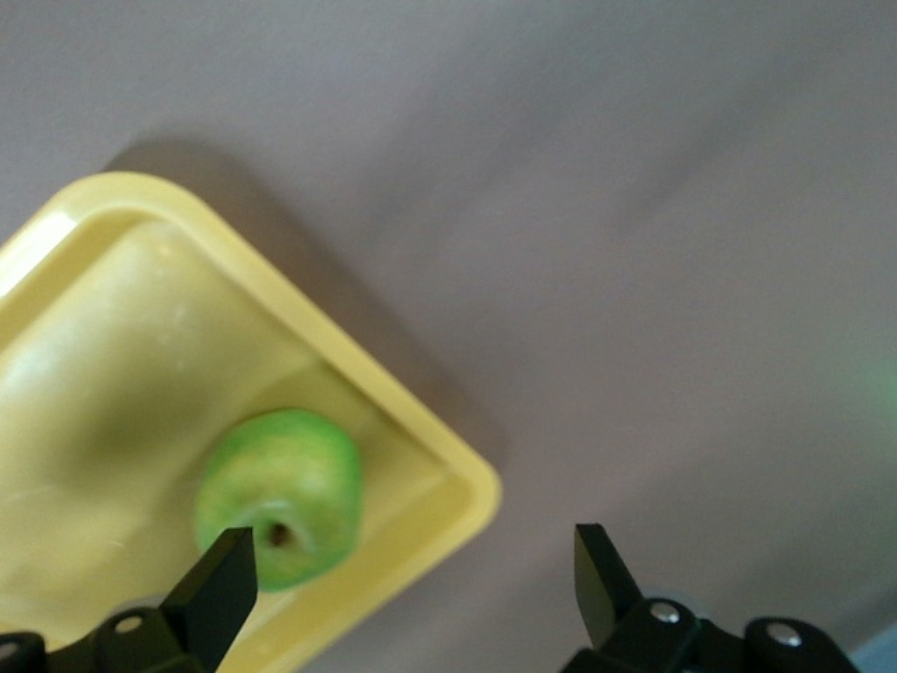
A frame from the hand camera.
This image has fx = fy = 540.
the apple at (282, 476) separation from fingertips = 10.1 centimeters
